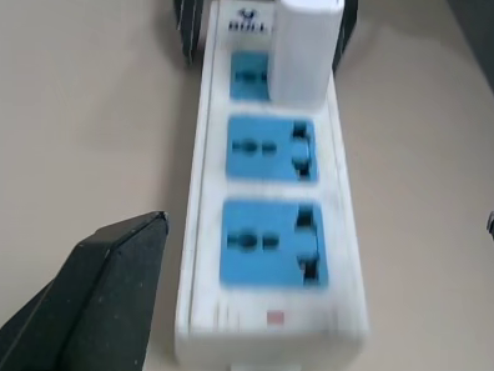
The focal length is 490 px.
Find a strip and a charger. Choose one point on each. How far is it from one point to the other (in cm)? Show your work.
Strip: at (272, 252), depth ≈ 15.4 cm
Charger: at (306, 28), depth ≈ 16.7 cm
Gap in the image plane ≈ 7.6 cm
Depth gap = 16.7 - 15.4 = 1.3 cm
Distance = √(gap in the image plane² + depth gap²) = √(7.6² + 1.3²) = 7.7 cm
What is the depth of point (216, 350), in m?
0.149
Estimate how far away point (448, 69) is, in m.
0.277
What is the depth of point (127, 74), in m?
0.243
